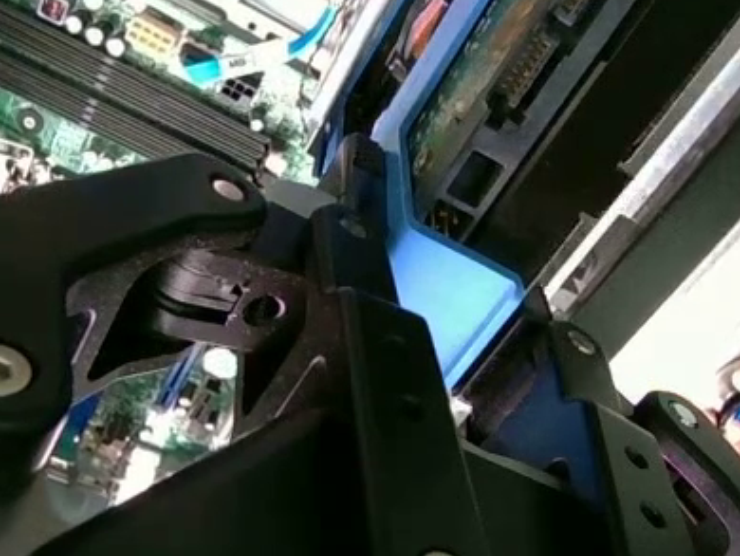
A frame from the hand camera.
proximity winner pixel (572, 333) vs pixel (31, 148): pixel (572, 333)
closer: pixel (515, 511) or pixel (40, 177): pixel (515, 511)
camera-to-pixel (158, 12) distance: 31.6 cm
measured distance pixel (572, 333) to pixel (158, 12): 25.5 cm
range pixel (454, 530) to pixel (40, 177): 33.5 cm
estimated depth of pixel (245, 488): 7.3 cm
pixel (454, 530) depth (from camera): 7.1 cm
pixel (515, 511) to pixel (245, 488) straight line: 3.2 cm
